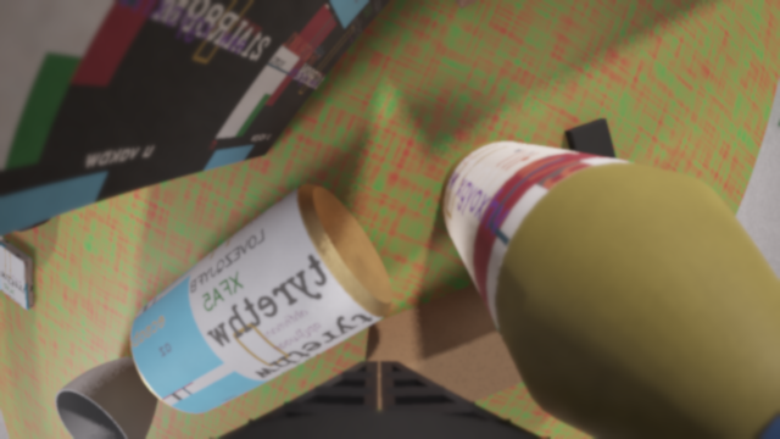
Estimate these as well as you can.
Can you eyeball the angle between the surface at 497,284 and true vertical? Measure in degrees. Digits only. 0
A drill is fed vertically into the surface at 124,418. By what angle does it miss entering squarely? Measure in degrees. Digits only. 87
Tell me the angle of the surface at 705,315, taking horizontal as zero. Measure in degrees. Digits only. 65
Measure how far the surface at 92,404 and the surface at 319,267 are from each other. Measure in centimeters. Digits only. 22.7
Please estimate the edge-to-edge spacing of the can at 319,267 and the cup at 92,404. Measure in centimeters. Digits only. 5.1
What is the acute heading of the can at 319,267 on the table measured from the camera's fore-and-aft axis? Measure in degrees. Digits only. 54
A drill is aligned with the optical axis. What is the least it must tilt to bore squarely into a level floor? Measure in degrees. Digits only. 13
